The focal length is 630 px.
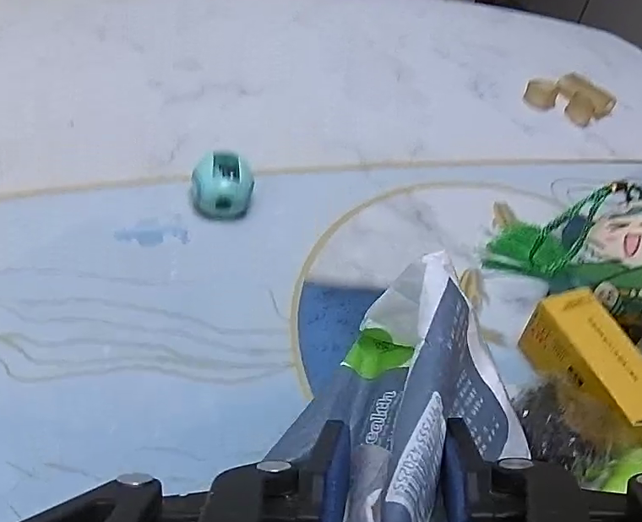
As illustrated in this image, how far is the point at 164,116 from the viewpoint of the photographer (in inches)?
14.70

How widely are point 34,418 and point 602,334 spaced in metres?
0.23

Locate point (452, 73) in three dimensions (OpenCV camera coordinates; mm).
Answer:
(105, -155, 496)

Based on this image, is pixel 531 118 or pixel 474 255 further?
pixel 531 118

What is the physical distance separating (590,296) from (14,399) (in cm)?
24.9

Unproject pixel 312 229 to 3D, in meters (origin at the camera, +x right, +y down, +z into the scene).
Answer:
(-0.004, -0.016, 0.322)

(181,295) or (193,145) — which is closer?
(181,295)

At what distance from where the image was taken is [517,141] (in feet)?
1.42

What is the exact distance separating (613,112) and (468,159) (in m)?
0.21

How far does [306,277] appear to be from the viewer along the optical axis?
0.30 metres

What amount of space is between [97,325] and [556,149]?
1.115 ft

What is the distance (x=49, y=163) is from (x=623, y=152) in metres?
0.41

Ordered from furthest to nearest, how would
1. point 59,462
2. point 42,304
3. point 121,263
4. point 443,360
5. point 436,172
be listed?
point 436,172, point 121,263, point 42,304, point 59,462, point 443,360

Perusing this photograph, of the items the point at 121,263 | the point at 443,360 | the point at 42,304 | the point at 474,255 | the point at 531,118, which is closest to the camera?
the point at 443,360

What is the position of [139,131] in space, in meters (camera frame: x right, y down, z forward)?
(-0.107, -0.076, 0.358)

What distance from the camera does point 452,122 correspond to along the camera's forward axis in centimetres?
43.1

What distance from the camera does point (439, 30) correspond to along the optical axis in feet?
1.85

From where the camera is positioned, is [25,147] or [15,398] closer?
[15,398]

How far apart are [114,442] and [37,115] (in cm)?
22.9

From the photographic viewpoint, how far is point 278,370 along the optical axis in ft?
0.83

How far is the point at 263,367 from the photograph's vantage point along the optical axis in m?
0.25

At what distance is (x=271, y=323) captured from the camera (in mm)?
271

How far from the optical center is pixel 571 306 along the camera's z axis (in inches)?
10.40
